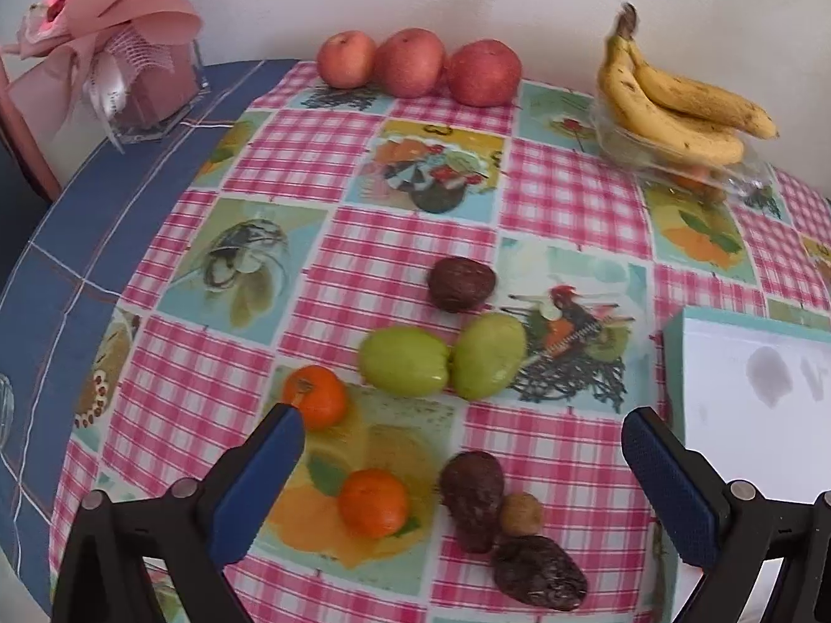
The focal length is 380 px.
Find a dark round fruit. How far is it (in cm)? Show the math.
Position in the image: (461, 285)
Opposite edges: (428, 276), (490, 294)
Apparent size = sqrt((490 - 428)^2 + (294 - 276)^2) = 65 px
True size: about 4.0 cm
Distance = focal length * true size / apparent size = 380 * 4.0 / 65 = 23.4 cm
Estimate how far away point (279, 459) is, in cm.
8.7
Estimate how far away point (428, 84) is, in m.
0.354
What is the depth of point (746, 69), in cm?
30.8
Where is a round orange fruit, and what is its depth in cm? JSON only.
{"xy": [372, 500], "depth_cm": 16.0}
